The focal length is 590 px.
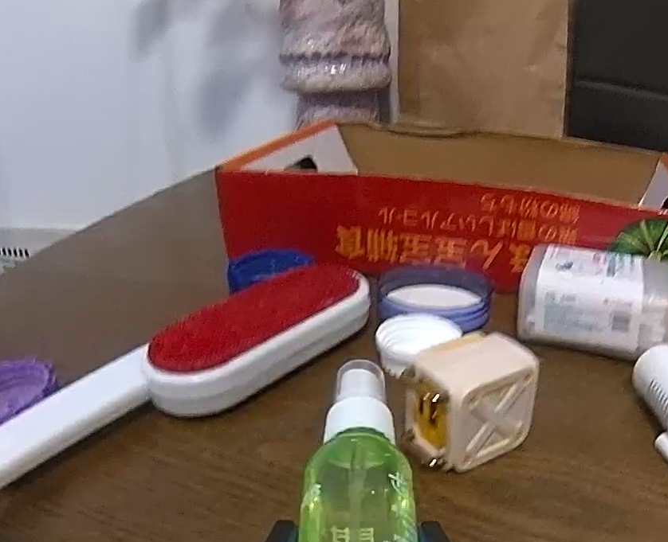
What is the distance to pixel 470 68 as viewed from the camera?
63.9 cm

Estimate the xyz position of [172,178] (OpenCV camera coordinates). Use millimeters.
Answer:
(-267, -161, 962)

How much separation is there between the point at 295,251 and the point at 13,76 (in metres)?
0.966

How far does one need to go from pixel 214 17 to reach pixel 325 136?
1.303 ft

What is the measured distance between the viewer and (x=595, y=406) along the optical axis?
0.817 feet

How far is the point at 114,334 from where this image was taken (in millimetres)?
339

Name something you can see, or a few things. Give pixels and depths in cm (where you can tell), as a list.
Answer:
- clear packet [596,301]
- green spray bottle [359,522]: 11.9 cm
- red-faced white lint brush [190,363]: 24.9 cm
- cream cube [477,412]: 20.6 cm
- blue-rimmed lid [434,297]
- white cap [410,337]

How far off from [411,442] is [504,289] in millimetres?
164

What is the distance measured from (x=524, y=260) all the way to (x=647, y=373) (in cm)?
12.5

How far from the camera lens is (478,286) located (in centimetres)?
35.2

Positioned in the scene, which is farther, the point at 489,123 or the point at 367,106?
the point at 367,106

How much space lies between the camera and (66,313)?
37.1 cm

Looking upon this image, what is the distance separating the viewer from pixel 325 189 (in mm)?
377

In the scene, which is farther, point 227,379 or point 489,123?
point 489,123

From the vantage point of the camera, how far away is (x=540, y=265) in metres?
0.301

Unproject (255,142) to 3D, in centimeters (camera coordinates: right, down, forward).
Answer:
(-11.7, -19.5, 87.2)

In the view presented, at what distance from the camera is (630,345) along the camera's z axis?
0.272 metres

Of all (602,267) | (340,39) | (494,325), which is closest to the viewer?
(602,267)
